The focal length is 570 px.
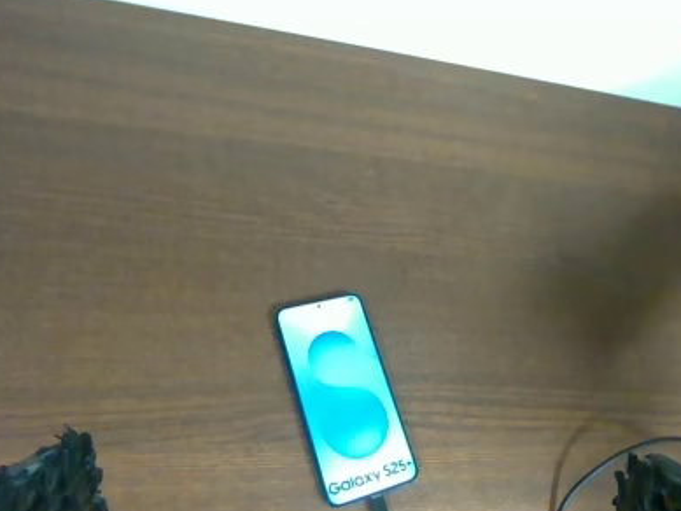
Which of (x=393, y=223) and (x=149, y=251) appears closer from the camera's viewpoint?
(x=149, y=251)

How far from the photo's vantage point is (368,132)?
58.2 cm

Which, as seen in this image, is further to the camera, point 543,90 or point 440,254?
point 543,90

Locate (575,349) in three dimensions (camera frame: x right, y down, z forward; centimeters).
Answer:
(22.4, 9.0, 52.9)

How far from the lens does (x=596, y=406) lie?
506 millimetres

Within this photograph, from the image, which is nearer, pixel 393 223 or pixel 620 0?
pixel 393 223

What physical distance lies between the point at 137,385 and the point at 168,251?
0.112 meters

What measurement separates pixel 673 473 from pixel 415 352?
16.05 inches

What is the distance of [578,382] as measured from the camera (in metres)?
0.513

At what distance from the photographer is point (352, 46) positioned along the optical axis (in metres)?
0.631

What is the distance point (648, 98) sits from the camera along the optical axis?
2.409 feet

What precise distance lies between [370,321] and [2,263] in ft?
0.937

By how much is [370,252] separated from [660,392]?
0.316 meters

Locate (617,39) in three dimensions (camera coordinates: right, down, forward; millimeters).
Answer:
(316, -246, 639)

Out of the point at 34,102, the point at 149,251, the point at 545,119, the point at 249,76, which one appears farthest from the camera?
the point at 545,119

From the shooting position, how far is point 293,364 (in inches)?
17.58

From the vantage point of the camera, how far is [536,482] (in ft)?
1.507

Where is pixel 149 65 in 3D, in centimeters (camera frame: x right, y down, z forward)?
(-17.8, -17.7, 54.8)

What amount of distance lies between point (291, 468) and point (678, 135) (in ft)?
2.122

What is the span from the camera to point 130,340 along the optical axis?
1.410 feet

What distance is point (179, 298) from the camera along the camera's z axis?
0.454 m

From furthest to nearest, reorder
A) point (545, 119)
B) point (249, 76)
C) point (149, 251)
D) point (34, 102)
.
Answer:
point (545, 119), point (249, 76), point (34, 102), point (149, 251)

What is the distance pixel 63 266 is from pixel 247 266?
0.139 meters
